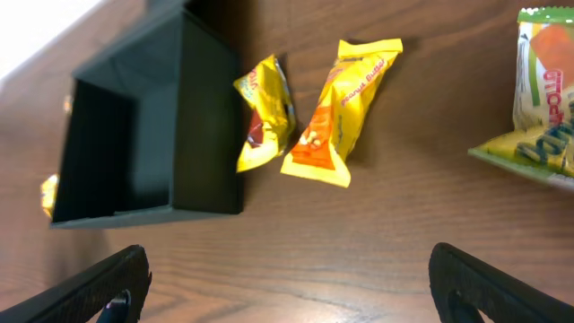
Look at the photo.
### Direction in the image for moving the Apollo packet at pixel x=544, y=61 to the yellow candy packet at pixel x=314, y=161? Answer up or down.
down

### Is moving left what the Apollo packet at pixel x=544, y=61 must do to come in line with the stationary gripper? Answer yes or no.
yes

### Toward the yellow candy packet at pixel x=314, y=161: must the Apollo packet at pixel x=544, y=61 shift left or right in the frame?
left

